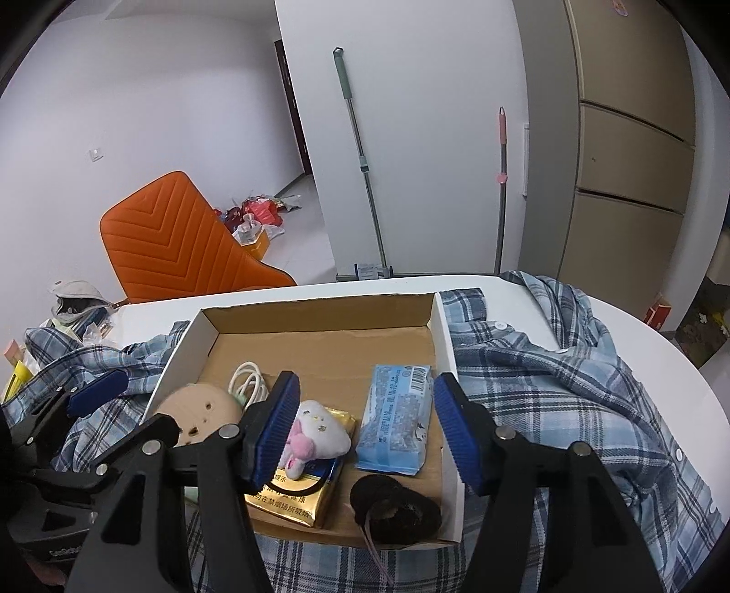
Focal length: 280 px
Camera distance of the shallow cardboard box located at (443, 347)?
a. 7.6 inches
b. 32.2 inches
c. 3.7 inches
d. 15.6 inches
a

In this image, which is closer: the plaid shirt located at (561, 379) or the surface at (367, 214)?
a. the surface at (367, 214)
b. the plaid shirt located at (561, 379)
b

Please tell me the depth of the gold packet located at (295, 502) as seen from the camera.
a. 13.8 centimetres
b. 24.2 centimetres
a

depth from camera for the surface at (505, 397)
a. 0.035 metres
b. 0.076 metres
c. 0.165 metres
c

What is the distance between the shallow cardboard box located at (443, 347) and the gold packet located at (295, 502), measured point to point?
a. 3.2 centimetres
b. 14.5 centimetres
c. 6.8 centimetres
b

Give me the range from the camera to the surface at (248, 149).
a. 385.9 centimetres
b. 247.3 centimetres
b

